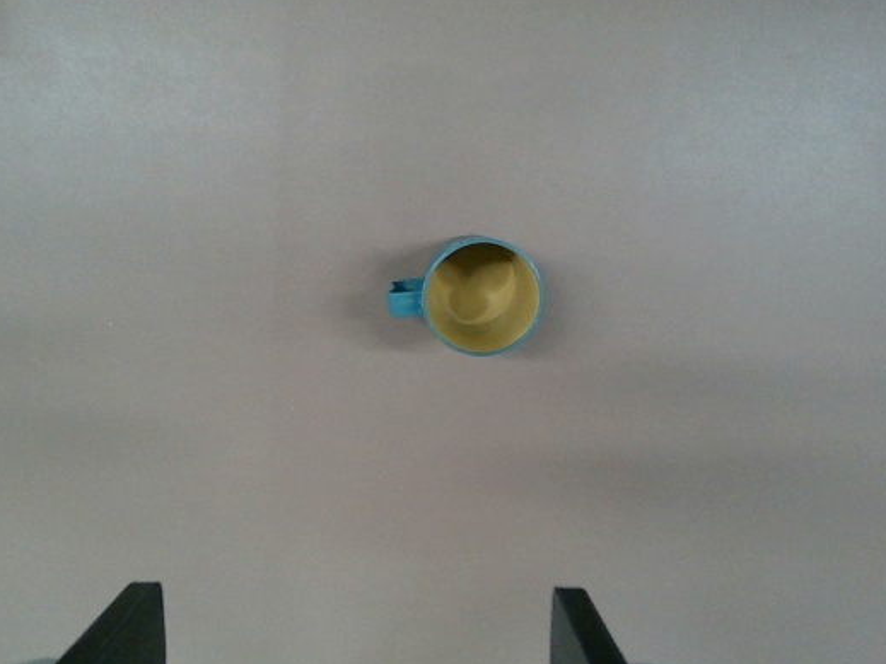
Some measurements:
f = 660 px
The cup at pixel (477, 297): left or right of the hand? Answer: right
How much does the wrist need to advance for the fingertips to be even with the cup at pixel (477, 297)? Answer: About 393 millimeters, forward only.
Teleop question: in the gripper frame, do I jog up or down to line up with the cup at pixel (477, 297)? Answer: Move the gripper up.
